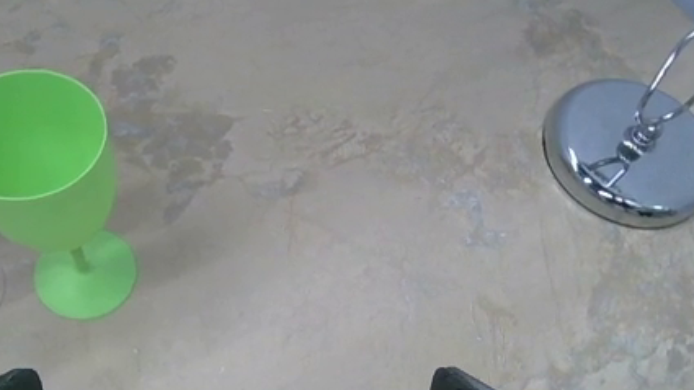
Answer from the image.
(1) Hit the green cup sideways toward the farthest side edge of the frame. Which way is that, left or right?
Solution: right
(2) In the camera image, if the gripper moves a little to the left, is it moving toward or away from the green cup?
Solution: toward
